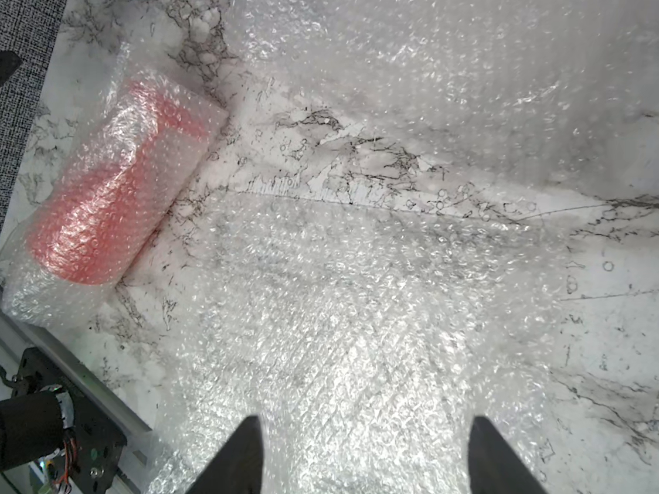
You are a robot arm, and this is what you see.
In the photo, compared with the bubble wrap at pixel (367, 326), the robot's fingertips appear lower.
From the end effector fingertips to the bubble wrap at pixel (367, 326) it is 20 centimeters.
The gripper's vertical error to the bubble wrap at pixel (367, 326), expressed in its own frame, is 11 centimeters down.
